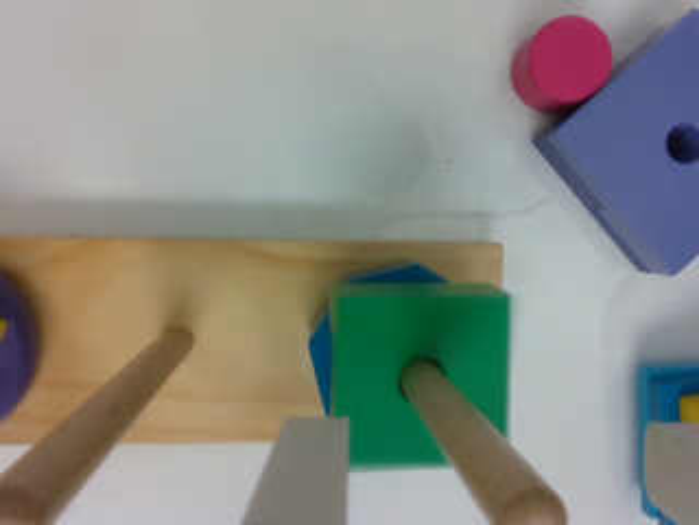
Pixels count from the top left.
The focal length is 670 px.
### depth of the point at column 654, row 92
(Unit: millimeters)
274 millimetres

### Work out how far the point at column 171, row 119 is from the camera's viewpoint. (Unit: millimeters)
289 millimetres

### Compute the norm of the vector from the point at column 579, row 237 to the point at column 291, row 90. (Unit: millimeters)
144 millimetres

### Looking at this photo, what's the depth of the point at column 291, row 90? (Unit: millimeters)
292 millimetres

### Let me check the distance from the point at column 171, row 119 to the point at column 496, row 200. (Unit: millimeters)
147 millimetres

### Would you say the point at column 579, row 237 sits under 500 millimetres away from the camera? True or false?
true

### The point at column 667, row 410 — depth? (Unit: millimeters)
290 millimetres

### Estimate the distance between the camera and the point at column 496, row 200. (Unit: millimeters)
300 millimetres

